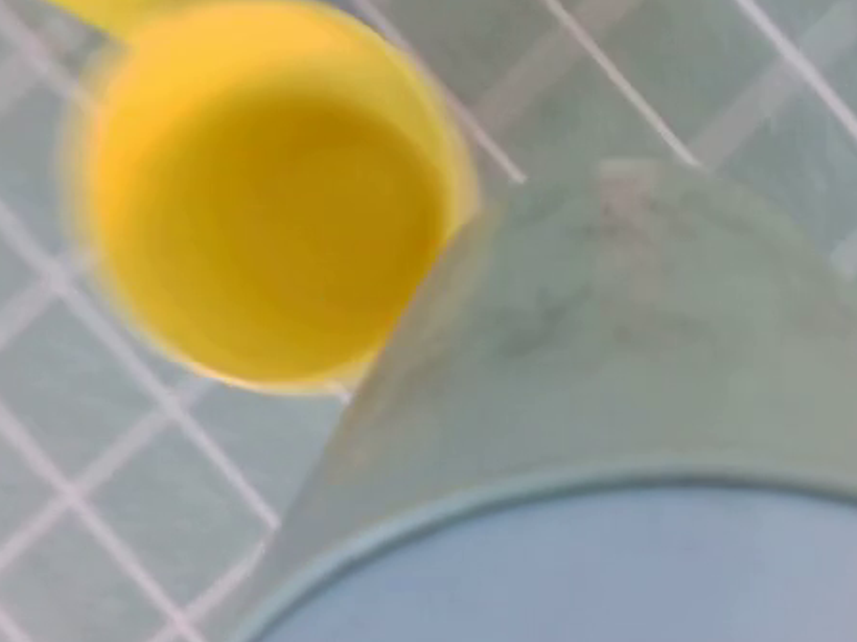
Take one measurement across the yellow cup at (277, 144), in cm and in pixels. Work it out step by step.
Real size ≈ 7.3 cm
Edges: (150, 334), (359, 24)
Apparent size = √((359 - 150)² + (334 - 24)²) = 374 px
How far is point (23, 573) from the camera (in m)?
0.326
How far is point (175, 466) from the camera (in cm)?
32.4
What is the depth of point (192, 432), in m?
0.324
